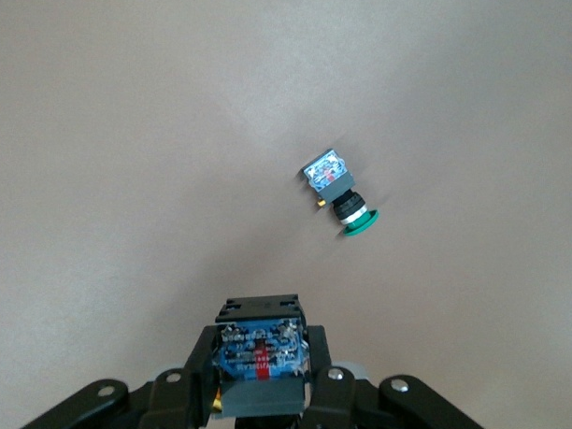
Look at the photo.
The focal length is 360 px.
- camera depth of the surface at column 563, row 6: 32.6 centimetres
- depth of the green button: 33.0 centimetres
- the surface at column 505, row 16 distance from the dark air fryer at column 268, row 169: not in view
